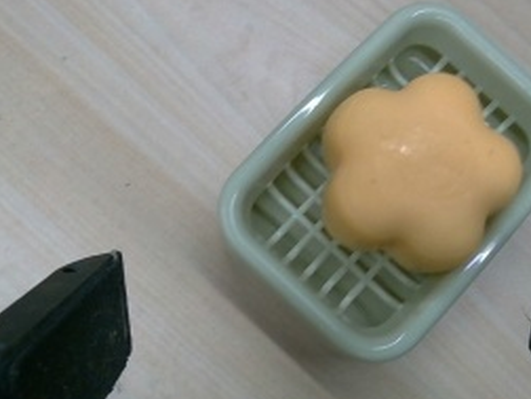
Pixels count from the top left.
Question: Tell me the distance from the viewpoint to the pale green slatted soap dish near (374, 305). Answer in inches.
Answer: 6.9 inches

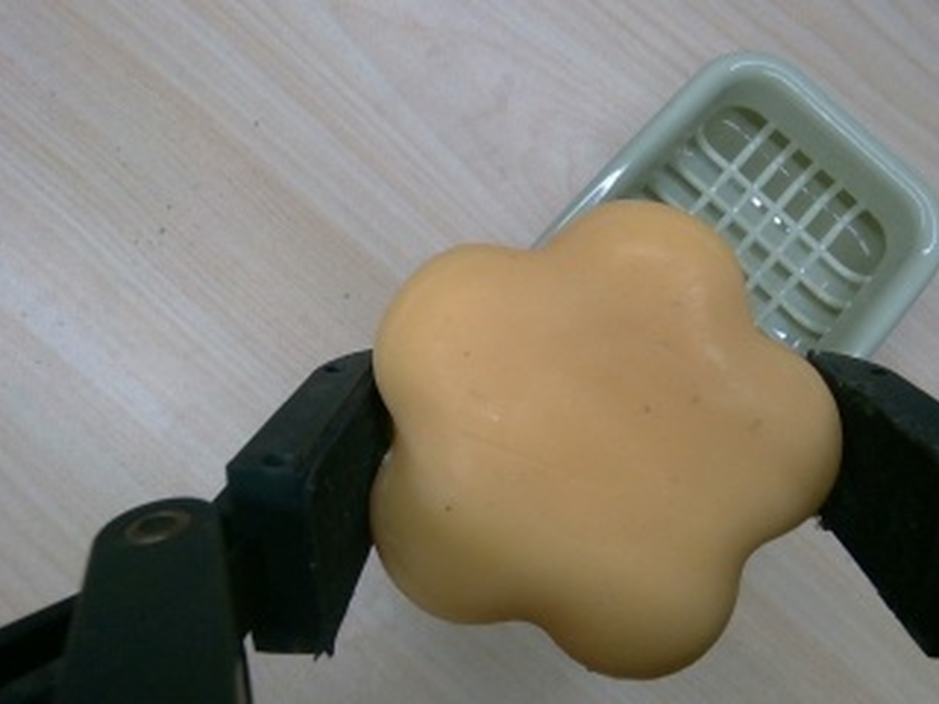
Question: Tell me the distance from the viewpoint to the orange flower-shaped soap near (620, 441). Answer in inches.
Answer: 3.0 inches

